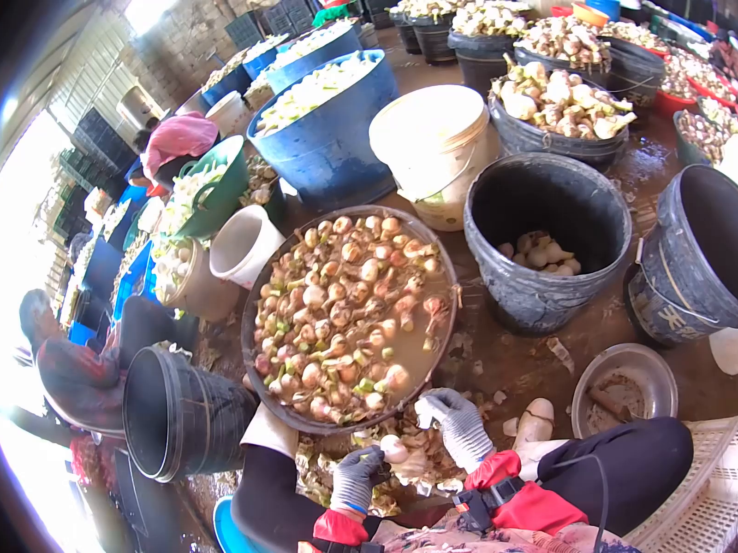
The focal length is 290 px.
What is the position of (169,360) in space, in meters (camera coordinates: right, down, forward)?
(-0.514, 0.200, 0.570)

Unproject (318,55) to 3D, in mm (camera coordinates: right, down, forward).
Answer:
(-303, -1111, 1112)

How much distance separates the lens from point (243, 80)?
7.797 ft

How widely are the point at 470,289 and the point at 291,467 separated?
71.9 cm

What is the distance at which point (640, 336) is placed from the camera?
1.732ft

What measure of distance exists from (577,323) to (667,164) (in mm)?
988

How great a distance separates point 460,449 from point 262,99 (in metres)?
2.40

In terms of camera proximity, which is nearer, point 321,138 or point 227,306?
point 321,138

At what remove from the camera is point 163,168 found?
163.6 cm

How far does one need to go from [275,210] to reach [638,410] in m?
1.55

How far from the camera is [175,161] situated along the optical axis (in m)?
1.59

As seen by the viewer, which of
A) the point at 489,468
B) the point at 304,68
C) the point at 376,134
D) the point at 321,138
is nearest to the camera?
the point at 489,468

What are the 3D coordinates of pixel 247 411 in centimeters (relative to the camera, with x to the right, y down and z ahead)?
(-37.8, 39.4, 73.6)

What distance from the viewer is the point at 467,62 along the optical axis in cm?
99.1

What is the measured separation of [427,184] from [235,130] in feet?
6.16

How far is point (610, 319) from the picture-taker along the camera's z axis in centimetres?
57.5

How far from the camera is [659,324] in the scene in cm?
40.6

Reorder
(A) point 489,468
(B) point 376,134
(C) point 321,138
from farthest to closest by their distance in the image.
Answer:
(C) point 321,138 > (B) point 376,134 > (A) point 489,468

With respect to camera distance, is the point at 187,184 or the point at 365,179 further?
the point at 187,184

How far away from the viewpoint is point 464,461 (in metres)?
0.34

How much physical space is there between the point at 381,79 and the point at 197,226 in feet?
2.78

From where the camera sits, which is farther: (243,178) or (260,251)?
(243,178)

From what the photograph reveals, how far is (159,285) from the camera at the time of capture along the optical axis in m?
0.90
